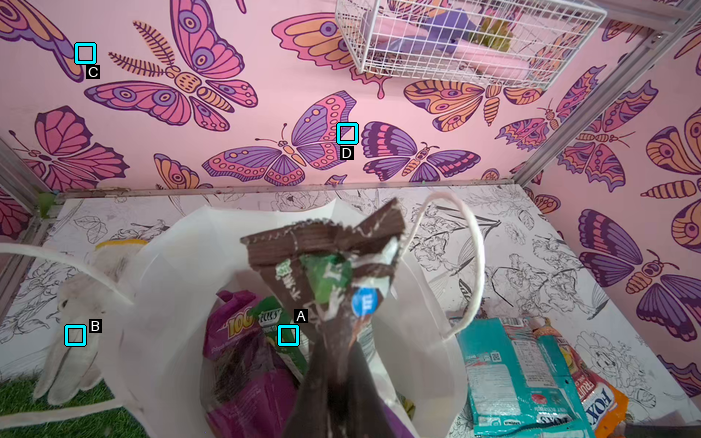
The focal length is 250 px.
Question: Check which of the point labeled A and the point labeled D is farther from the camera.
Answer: point labeled D

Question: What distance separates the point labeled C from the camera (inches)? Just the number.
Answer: 12.5

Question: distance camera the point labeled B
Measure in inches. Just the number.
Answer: 12.4

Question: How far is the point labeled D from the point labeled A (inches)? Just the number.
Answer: 16.4

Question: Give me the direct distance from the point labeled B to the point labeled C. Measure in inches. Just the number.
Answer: 14.3

